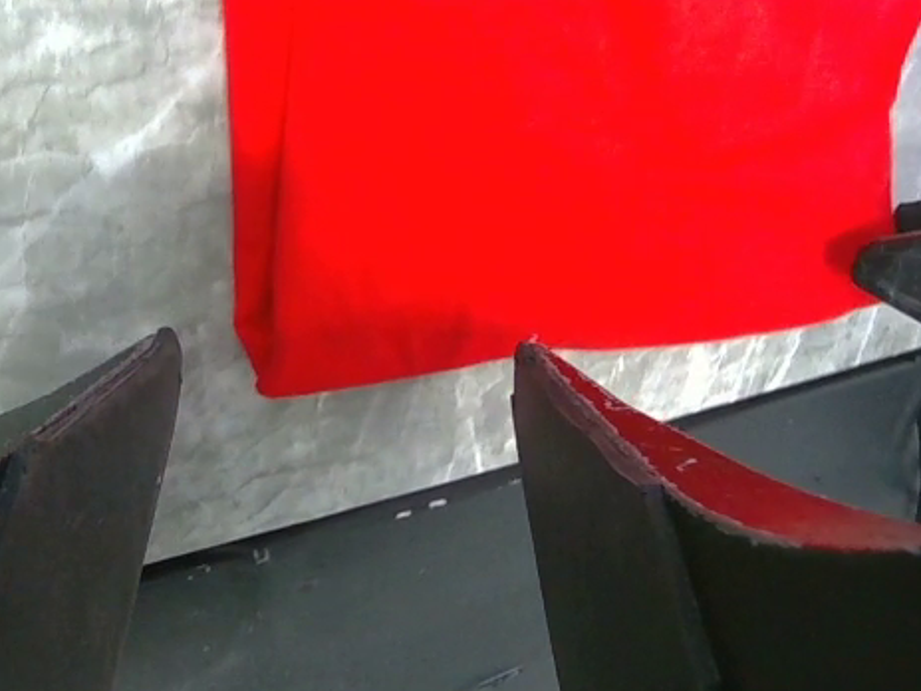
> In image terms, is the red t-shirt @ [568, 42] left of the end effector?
Nope
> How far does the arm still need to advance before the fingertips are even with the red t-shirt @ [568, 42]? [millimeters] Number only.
84
